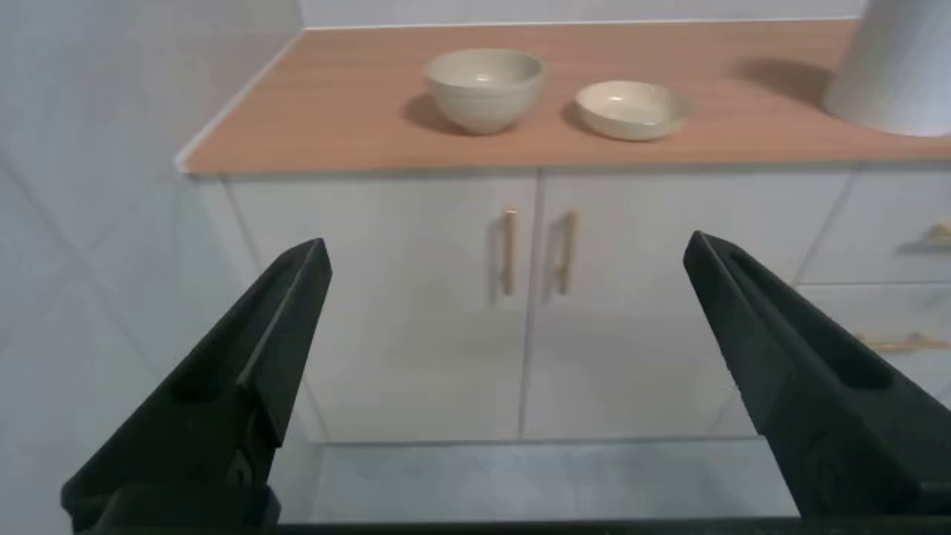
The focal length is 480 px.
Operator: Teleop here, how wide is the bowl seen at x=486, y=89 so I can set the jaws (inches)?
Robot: 4.9 inches
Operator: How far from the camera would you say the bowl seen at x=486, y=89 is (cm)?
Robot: 51.2 centimetres
